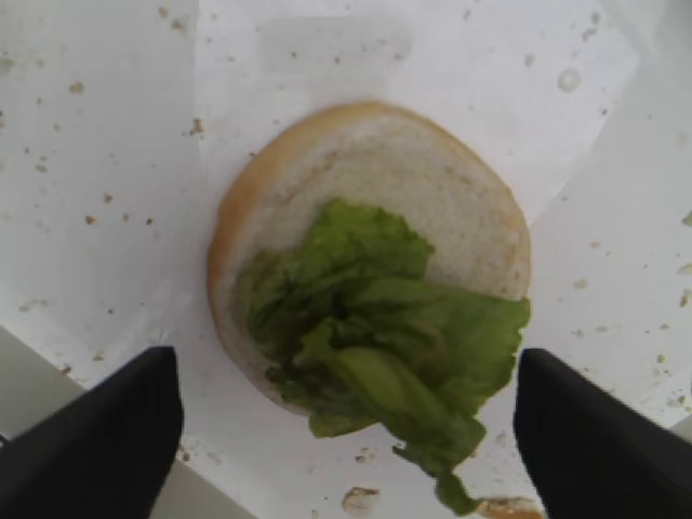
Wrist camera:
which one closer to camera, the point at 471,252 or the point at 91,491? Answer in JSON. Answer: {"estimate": "point at 91,491"}
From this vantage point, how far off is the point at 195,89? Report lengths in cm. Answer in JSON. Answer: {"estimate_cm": 14.1}
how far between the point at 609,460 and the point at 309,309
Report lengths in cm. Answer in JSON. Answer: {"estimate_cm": 7.4}
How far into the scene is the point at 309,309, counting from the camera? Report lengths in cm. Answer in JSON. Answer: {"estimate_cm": 13.4}
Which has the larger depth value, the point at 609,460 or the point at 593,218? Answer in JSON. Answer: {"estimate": "point at 593,218"}
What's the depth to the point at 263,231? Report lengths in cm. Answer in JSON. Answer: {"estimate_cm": 14.2}
